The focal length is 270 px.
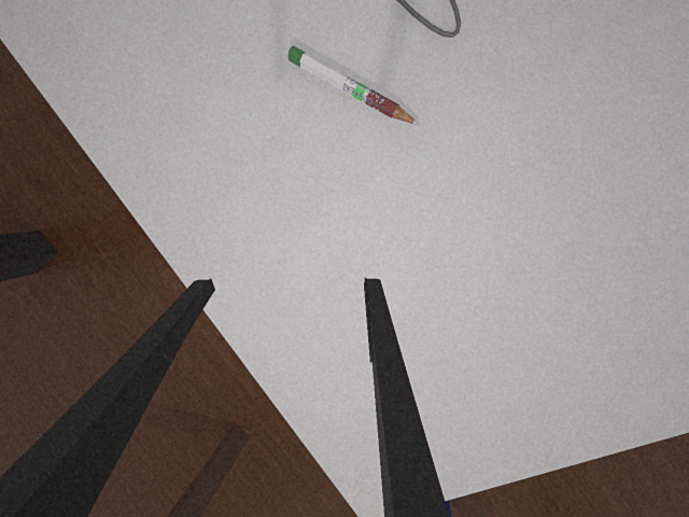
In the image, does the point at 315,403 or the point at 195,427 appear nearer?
the point at 315,403

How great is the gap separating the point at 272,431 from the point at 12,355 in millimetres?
1734

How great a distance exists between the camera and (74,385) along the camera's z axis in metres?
1.62

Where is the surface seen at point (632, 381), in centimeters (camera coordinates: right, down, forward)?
(23.4, 10.0, 22.0)

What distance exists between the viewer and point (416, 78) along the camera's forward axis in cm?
20.0

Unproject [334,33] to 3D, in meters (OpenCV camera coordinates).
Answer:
(-0.008, -0.169, 0.204)

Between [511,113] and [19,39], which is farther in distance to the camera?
[19,39]

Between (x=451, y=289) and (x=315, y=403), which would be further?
(x=315, y=403)

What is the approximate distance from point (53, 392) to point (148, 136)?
2.36 metres

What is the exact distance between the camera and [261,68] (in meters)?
0.22

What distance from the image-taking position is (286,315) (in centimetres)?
26.8

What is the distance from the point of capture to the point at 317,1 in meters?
0.20

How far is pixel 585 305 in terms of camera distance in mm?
213

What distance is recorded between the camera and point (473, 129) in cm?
20.0

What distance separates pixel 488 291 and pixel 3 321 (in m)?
2.59

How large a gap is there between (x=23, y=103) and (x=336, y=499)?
96.25 inches

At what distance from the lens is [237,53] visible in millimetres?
220
